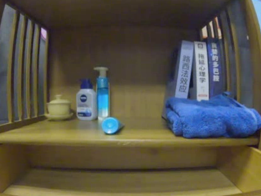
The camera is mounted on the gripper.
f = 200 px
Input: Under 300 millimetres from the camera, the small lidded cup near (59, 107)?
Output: No
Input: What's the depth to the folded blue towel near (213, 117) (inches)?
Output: Depth: 13.1 inches.
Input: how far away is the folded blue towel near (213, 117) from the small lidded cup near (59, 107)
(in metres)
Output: I'd say 0.442 metres.
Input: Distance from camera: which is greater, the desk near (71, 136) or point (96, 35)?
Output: Point (96, 35) is further.
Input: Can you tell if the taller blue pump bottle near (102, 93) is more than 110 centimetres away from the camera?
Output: No
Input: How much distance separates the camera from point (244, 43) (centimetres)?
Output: 72.4 centimetres.
